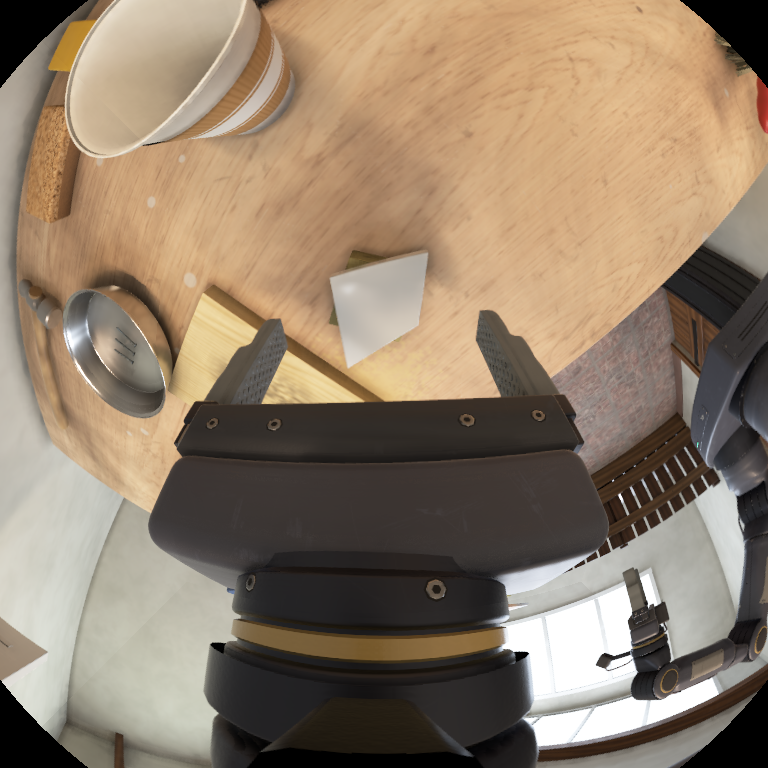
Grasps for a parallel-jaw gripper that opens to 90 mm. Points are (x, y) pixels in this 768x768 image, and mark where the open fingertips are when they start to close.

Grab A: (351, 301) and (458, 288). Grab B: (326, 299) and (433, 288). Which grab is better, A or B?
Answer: B

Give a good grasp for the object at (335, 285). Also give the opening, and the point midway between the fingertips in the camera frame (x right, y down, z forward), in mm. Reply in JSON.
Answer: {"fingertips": [[326, 306], [434, 296]], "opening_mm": 78, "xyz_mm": [-3, -59, 201]}

